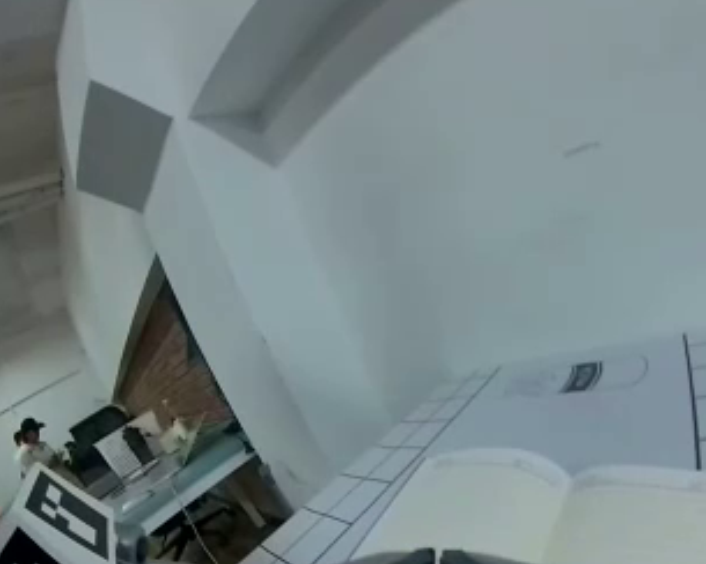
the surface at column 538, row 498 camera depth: 21 cm.
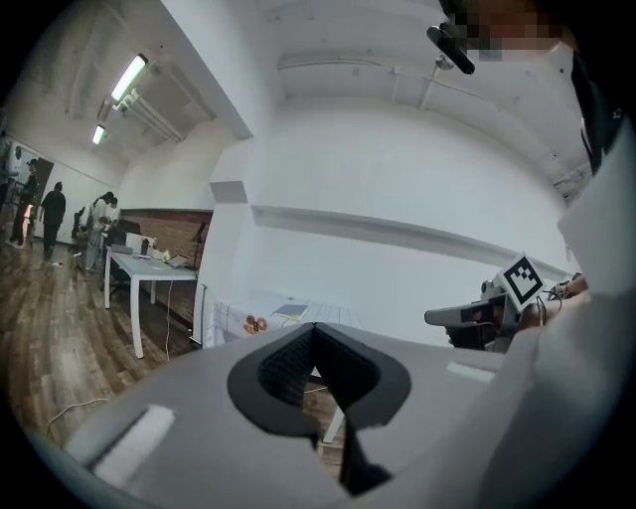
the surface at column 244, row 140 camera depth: 117 cm.
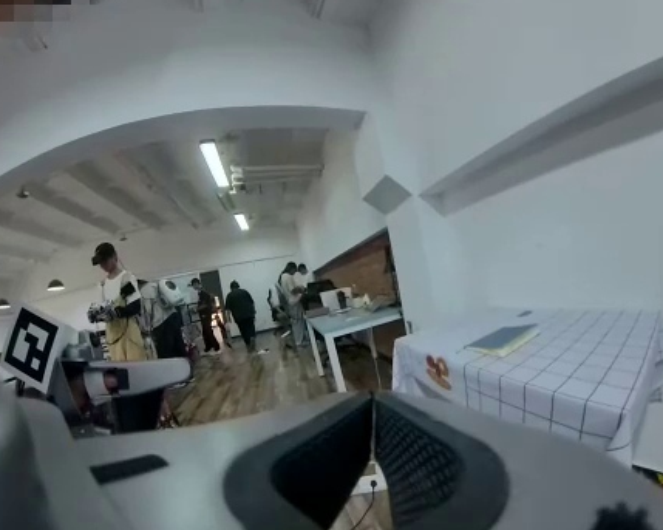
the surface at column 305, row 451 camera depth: 6 cm.
